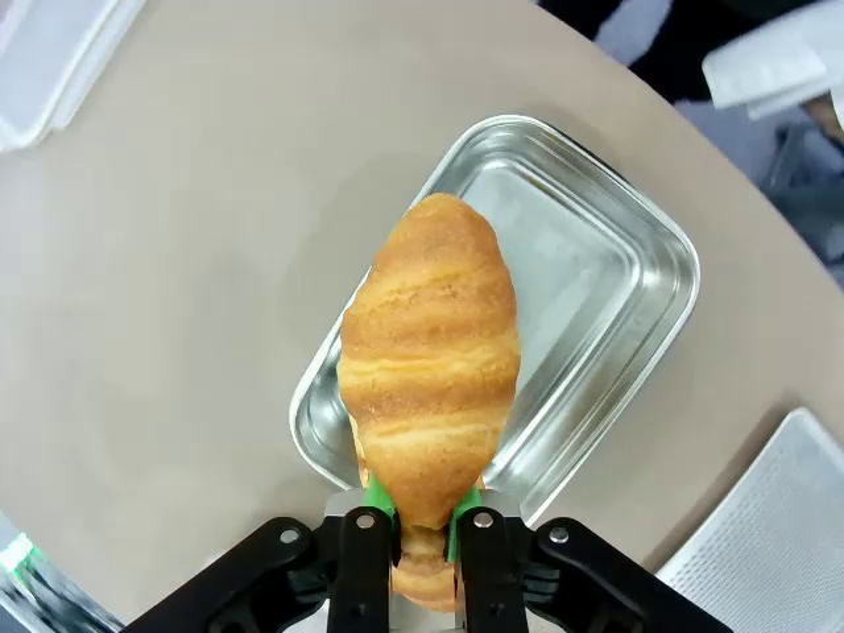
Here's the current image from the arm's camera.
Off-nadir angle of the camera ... 11°
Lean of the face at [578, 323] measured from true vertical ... 83°
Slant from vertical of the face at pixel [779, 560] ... 90°
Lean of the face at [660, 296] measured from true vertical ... 6°
